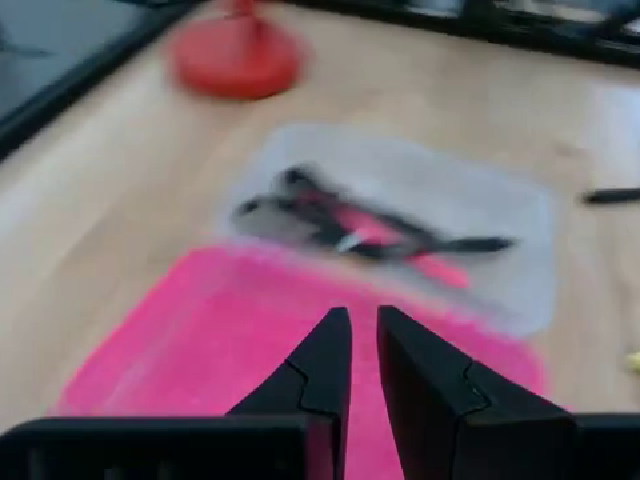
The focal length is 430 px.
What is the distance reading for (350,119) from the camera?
43.3cm

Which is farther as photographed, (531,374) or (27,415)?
(531,374)

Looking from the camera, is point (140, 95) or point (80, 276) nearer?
point (80, 276)

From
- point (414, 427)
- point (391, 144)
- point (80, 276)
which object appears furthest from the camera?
point (391, 144)

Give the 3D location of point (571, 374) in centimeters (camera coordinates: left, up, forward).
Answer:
(-15.7, -8.4, 26.6)

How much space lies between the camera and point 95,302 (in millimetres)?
277

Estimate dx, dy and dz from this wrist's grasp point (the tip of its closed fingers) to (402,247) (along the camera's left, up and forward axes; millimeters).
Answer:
(-51, 15, 214)

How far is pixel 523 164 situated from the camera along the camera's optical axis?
1.326ft

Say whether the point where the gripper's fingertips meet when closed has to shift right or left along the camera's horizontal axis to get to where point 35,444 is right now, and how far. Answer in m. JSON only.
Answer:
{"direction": "left", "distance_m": 0.034}

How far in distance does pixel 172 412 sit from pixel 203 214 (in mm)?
154

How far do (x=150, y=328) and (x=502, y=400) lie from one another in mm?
237

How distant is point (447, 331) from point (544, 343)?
6.7cm

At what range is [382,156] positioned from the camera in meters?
0.392

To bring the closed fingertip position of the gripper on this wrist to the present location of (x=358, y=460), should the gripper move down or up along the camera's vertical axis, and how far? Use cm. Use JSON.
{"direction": "down", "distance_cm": 9.2}

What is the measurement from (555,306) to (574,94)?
1.061ft

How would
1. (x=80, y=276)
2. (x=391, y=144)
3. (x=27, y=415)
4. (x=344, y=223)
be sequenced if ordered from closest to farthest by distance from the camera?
1. (x=27, y=415)
2. (x=80, y=276)
3. (x=344, y=223)
4. (x=391, y=144)

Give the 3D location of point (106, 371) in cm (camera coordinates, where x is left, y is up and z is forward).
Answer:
(11.9, -7.3, 23.8)

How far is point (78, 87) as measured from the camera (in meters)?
0.423

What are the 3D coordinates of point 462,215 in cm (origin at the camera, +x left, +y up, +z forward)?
(-11.6, 2.0, 35.2)

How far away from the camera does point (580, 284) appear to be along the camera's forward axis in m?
0.314

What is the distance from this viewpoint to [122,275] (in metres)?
0.292

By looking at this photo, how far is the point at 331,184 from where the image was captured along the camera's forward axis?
0.364 m

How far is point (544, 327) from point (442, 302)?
0.071m

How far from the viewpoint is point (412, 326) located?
0.300ft

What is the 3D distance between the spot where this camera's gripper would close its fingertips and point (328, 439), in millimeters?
62

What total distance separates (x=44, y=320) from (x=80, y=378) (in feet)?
0.165

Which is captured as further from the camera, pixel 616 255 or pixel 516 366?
pixel 616 255
